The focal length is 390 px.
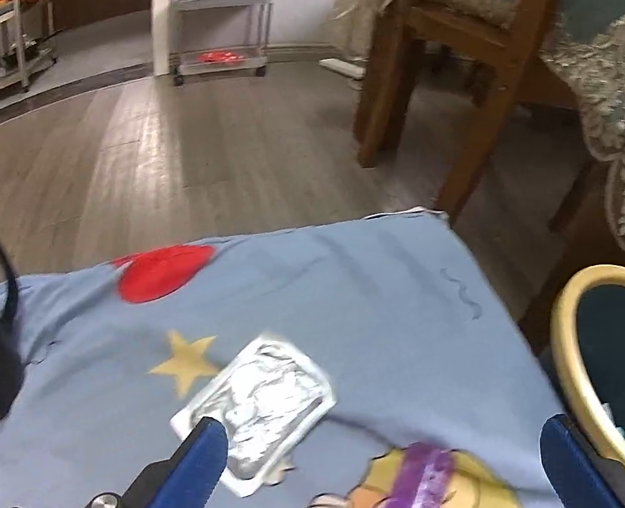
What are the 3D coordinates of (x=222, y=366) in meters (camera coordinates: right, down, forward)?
(-0.064, 0.075, 0.258)

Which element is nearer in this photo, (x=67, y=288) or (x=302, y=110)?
(x=67, y=288)

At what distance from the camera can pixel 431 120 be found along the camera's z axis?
3.931 feet

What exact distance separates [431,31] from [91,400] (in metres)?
0.728

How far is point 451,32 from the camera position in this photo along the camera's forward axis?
563 mm

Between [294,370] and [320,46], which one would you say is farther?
[320,46]

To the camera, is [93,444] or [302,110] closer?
[93,444]

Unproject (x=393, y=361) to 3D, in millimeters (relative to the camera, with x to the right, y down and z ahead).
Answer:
(57, 77, 269)

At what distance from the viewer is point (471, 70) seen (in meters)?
1.524

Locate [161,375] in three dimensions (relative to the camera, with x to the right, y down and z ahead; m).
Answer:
(-0.109, 0.080, 0.252)

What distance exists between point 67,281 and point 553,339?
40.8 centimetres

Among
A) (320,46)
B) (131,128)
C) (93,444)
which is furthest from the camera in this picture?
(320,46)

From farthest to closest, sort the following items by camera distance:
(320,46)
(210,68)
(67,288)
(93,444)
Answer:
(320,46) → (210,68) → (67,288) → (93,444)

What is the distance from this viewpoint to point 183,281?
12.22 inches

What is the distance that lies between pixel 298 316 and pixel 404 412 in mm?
107

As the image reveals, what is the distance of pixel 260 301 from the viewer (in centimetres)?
30.3

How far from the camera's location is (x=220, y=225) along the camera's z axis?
0.739 meters

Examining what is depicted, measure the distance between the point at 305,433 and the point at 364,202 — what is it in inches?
25.18

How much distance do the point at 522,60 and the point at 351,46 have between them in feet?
1.736

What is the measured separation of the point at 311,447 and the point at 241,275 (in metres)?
0.151

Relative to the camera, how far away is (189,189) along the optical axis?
822mm

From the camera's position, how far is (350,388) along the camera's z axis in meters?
0.251

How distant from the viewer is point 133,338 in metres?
0.265
